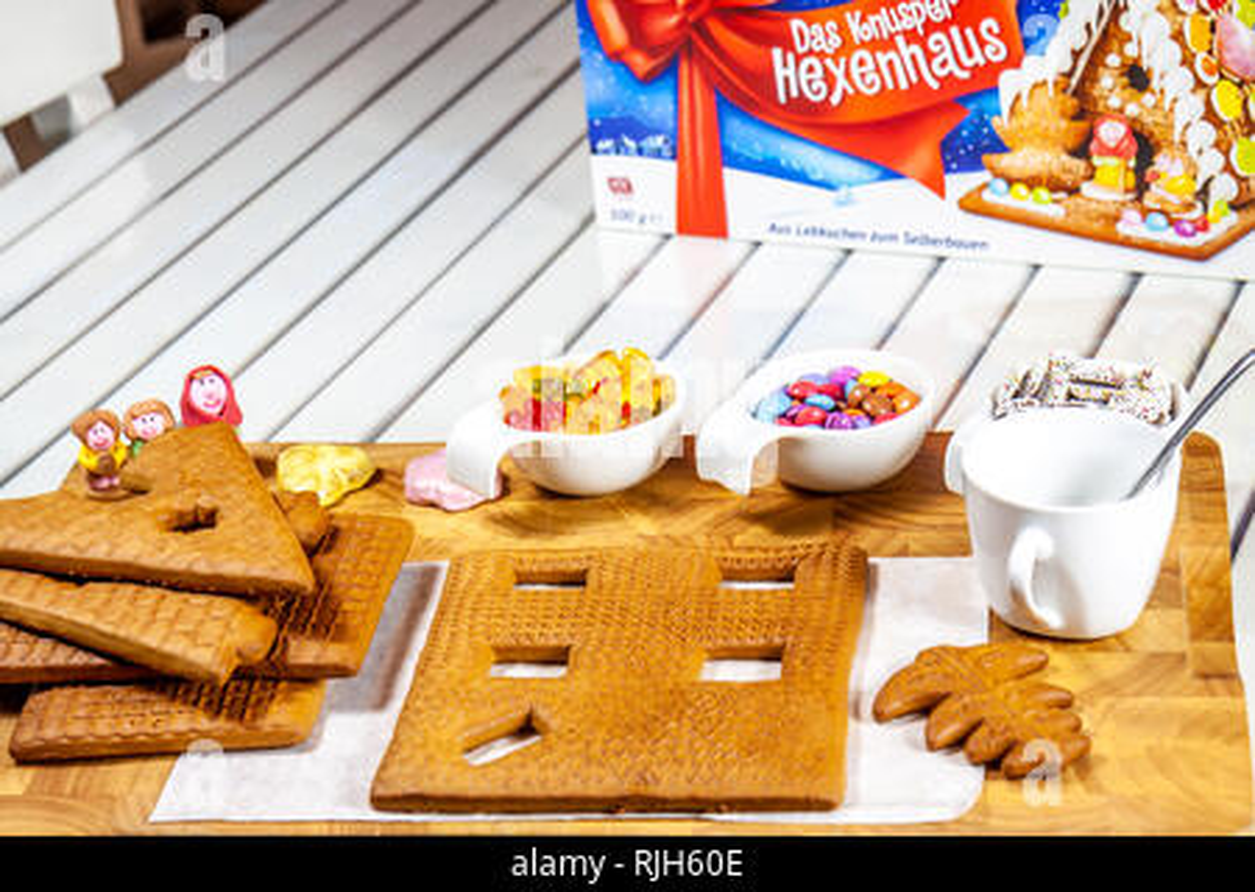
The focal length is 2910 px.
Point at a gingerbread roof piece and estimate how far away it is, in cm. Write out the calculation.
Position in the image: (634, 684)
Opposite edges: (400, 717), (852, 656)
Size in pixels = sqrt((852 - 400)^2 + (717 - 656)^2) = 456 px
Actual size ≈ 16.7 cm
Depth = focal length * actual size / size in pixels = 2910 * 16.7 / 456 = 106.6 cm
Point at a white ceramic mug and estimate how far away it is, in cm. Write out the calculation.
Position in the image: (1063, 517)
Opposite edges: (1024, 411), (1111, 634)
Size in pixels = sqrt((1111 - 1024)^2 + (634 - 411)^2) = 239 px
Actual size ≈ 8.8 cm
Depth = focal length * actual size / size in pixels = 2910 * 8.8 / 239 = 107.1 cm
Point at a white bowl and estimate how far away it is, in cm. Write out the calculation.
Position in the image: (564, 450)
Opposite edges: (450, 458), (681, 441)
Size in pixels = sqrt((681 - 450)^2 + (458 - 441)^2) = 232 px
Actual size ≈ 9.4 cm
Depth = focal length * actual size / size in pixels = 2910 * 9.4 / 232 = 117.9 cm
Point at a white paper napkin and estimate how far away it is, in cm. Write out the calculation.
Position in the image: (400, 642)
Opposite edges: (174, 767), (985, 634)
Size in pixels = sqrt((985 - 174)^2 + (767 - 634)^2) = 822 px
Actual size ≈ 29.8 cm
Depth = focal length * actual size / size in pixels = 2910 * 29.8 / 822 = 105.5 cm
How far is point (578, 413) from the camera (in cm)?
118.0
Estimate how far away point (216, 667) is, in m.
1.047
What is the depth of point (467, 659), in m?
1.091
